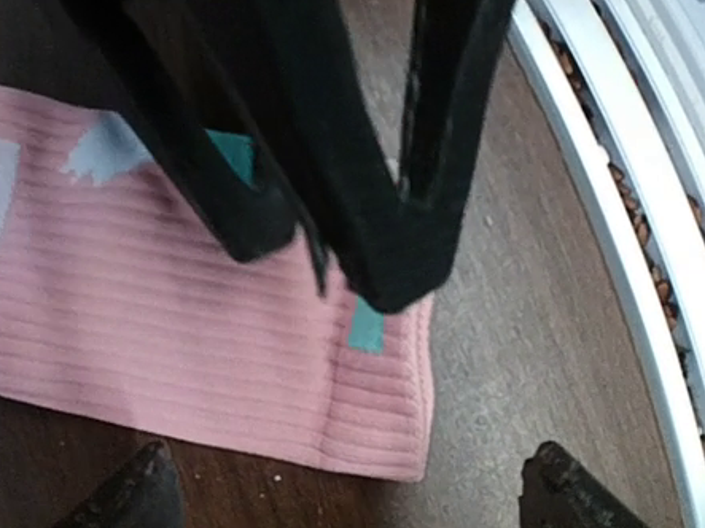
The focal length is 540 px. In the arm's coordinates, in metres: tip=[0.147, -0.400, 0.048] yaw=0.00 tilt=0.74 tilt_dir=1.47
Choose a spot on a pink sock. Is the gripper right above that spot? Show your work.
Pink sock: pixel (16, 256)
Spot straight below the gripper: (340, 448)
Error right in the picture ≈ -0.088 m
Error up in the picture ≈ 0.045 m
Picture right, in the arm's axes = (cos(yaw), sin(yaw)) = (cos(0.00), sin(0.00)) = (1.000, 0.000)
Picture up, in the arm's axes = (-sin(yaw), cos(yaw)) = (0.000, 1.000)
Move = error right * picture right + error up * picture up = -0.088 * (1.000, 0.000) + 0.045 * (0.000, 1.000) = (-0.088, 0.045) m
New position = tip + move = (0.147, -0.400) + (-0.088, 0.045) = (0.059, -0.355) m
Distance to move = sqrt((-0.088)^2 + 0.045^2) = 0.099 m
Lined up (within 0.02 m)? 0.099 >= 0.02, so no
